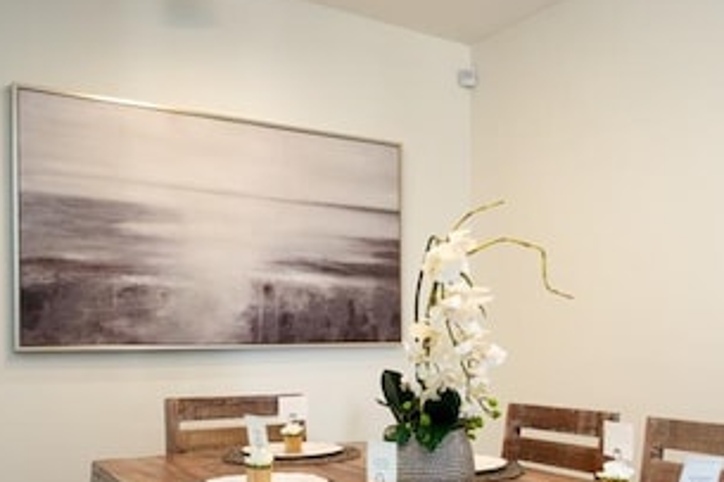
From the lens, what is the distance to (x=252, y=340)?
129 inches

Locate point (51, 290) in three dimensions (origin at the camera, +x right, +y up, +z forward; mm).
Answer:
(-1031, -184, 2961)

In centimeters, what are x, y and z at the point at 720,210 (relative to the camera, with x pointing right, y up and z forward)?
(120, 11, 260)

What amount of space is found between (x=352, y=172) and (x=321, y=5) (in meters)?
0.70

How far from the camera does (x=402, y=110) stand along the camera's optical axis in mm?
3785

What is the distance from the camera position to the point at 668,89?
285 centimetres

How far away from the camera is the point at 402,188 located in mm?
3714

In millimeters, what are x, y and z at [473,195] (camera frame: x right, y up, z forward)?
(540, 211, 3888)

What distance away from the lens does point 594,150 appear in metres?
3.17

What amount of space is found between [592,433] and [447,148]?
2078 millimetres

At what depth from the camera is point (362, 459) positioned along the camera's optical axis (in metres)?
2.20

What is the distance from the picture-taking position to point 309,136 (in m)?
3.50

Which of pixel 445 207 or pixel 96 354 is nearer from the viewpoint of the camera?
pixel 96 354

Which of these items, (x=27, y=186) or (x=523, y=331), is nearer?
(x=27, y=186)

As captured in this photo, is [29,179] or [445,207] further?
[445,207]

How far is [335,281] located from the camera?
3.48 m

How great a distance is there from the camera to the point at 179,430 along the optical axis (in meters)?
2.39

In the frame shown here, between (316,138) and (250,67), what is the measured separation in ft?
1.21

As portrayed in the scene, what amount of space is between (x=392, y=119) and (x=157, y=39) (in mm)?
1022

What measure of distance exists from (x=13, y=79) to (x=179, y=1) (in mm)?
668

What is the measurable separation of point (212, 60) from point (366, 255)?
3.16ft
